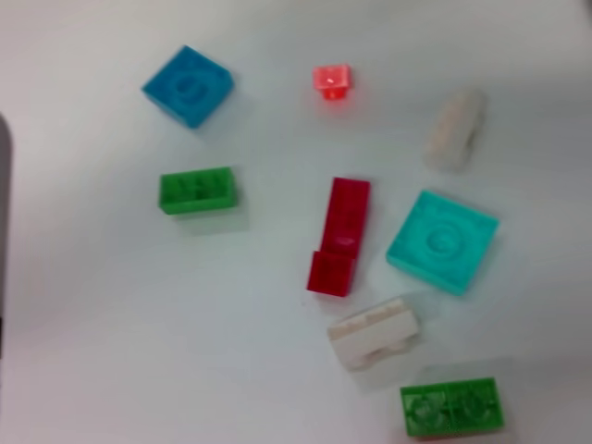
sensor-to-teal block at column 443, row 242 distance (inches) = 8
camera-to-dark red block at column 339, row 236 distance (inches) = 9
